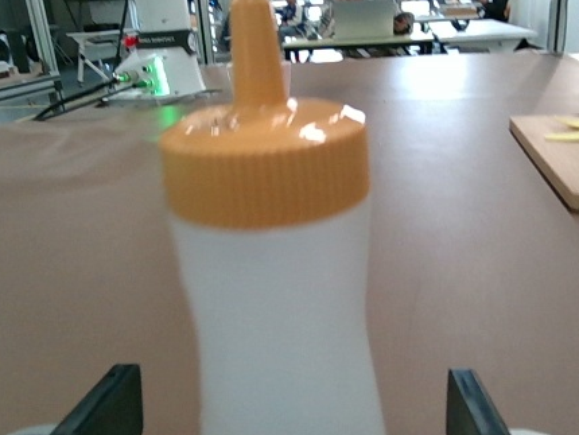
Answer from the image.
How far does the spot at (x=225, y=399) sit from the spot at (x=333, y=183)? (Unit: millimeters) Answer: approx 63 mm
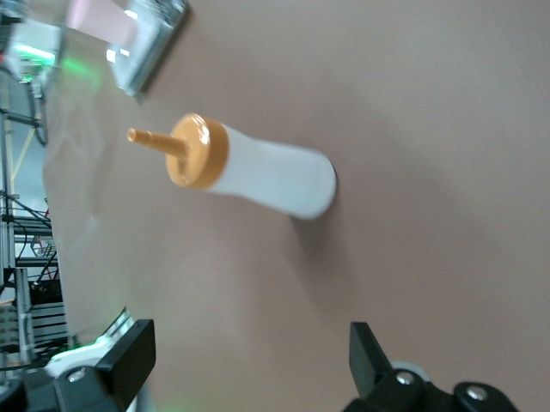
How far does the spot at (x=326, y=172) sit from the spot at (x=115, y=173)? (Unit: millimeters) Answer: approx 507 mm
